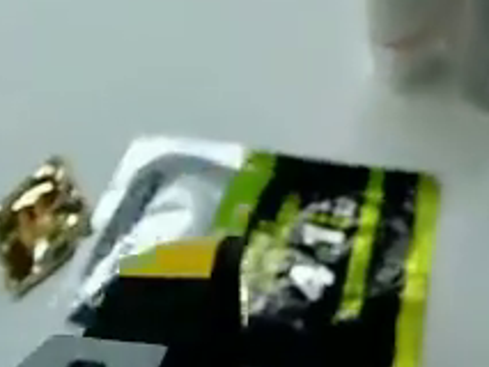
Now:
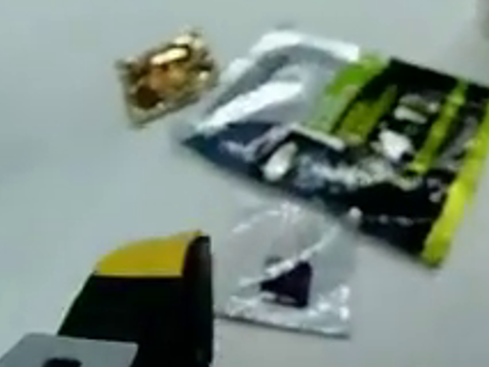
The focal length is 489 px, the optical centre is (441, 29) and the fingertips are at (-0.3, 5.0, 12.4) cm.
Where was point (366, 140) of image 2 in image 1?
[277, 281]
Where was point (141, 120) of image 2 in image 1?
[19, 291]
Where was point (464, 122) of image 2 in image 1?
[392, 229]
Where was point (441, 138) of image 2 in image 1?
[369, 257]
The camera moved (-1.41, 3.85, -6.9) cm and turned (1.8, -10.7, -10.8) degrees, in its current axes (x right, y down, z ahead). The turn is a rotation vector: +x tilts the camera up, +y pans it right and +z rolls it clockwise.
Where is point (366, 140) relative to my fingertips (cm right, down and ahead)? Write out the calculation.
In image 1: (277, 281)
Lens distortion: too large to triangulate
Estimated depth ≈ 24.7 cm
Right of the camera = (x − centre x) × depth ÷ focal length = (366 − 441) × 24.7 ÷ 489 = -3.8 cm
Down from the camera = (y − centre y) × depth ÷ focal length = (140 − 29) × 24.7 ÷ 489 = 5.6 cm
Offset = (right, down, depth) − fingertips = (-3.8, 5.6, 24.7) − (-0.3, 5.0, 12.4) = (-3.5, 0.6, 12.3) cm
Would closing now pinch that exact spot? no
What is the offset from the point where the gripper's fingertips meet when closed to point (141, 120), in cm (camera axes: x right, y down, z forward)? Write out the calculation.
In image 1: (19, 291)
Lens distortion: too large to triangulate
Estimated depth ≈ 23.8 cm
Right of the camera ≈ -17.3 cm
Down from the camera ≈ 5.2 cm
Offset = (right, down, depth) − fingertips = (-17.3, 5.2, 23.8) − (-0.3, 5.0, 12.4) = (-17.0, 0.2, 11.4) cm
Would closing now pinch that exact spot? no
